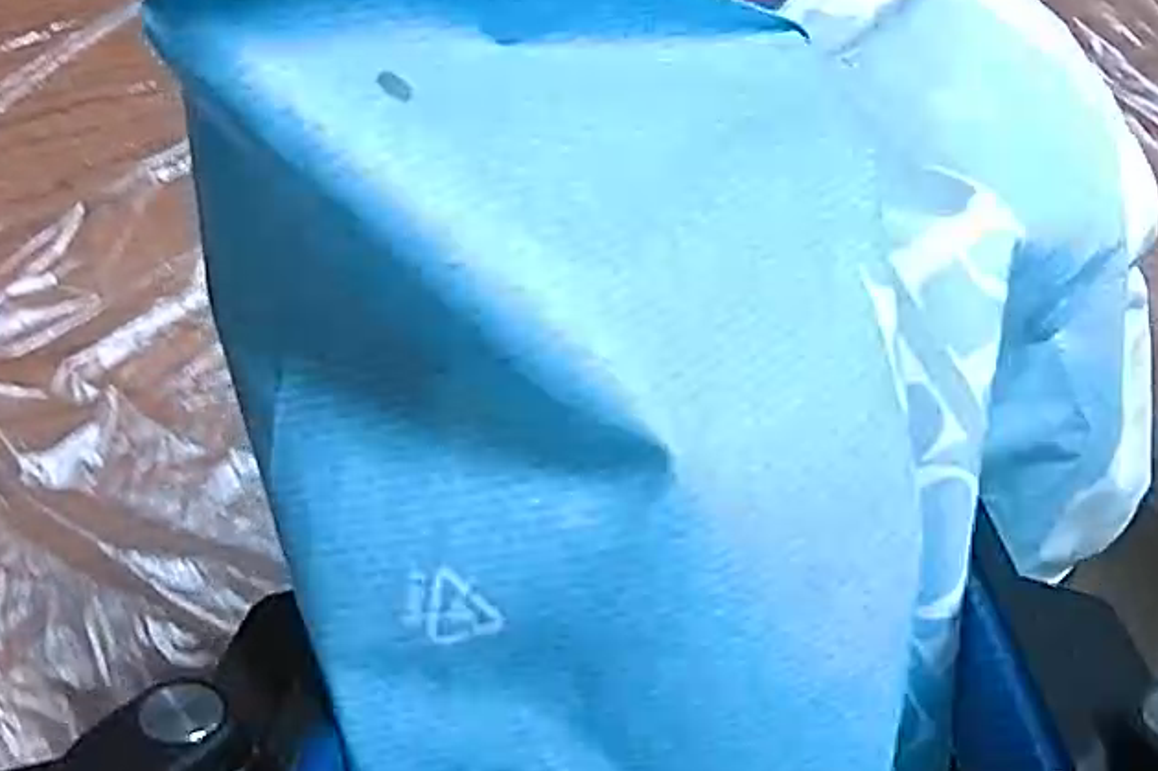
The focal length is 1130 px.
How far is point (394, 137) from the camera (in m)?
0.063
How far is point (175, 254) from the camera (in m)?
0.204
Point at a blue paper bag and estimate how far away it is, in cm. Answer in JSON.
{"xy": [549, 280], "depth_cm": 6.6}
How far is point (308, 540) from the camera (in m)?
0.069
